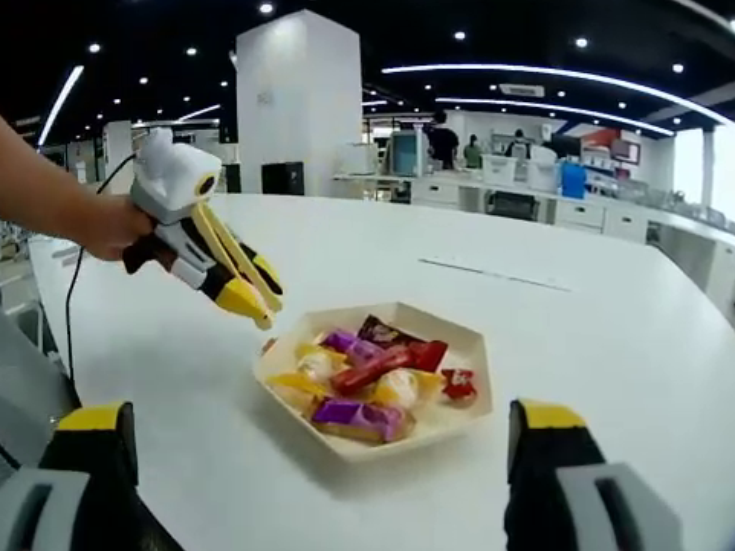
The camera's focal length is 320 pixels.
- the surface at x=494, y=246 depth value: 2.4ft
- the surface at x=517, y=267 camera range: 1.9ft
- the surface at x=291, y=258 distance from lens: 2.1ft
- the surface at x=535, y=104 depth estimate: 17.3ft
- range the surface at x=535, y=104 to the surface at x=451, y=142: 10.5ft
